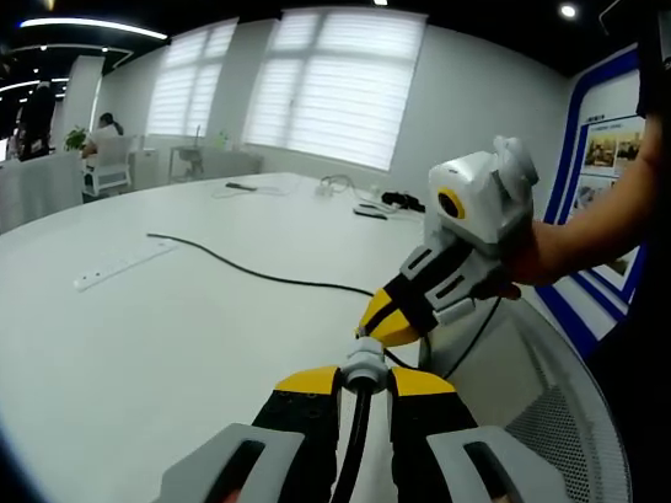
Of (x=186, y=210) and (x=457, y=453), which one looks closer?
(x=457, y=453)

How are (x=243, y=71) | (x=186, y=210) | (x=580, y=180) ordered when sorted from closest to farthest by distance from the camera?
(x=186, y=210), (x=580, y=180), (x=243, y=71)

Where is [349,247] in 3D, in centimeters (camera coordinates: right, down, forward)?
(4.3, -1.1, 78.7)

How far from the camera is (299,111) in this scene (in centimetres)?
244.6

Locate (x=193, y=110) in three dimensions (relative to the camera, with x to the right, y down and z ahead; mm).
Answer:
(-2135, -2035, 2989)

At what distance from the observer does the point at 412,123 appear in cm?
205.8

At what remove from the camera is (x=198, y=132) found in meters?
3.049

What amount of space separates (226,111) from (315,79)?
1.285m

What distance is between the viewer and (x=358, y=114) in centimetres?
224.2

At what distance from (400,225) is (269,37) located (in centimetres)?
292.9

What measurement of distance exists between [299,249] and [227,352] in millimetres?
412

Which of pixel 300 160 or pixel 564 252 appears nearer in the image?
pixel 564 252

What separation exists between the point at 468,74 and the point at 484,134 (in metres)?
0.602

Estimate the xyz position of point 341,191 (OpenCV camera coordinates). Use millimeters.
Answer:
(35, -422, 1792)

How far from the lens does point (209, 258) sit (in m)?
0.540

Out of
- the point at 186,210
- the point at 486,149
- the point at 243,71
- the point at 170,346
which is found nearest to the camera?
the point at 170,346

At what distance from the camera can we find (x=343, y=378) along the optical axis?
11.0 cm

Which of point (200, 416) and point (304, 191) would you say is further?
point (304, 191)

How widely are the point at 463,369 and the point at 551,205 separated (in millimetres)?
2118

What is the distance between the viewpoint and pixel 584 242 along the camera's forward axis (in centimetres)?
15.8

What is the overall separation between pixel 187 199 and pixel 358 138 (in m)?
1.823

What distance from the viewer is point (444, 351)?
37.1 cm

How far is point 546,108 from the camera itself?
147.6cm
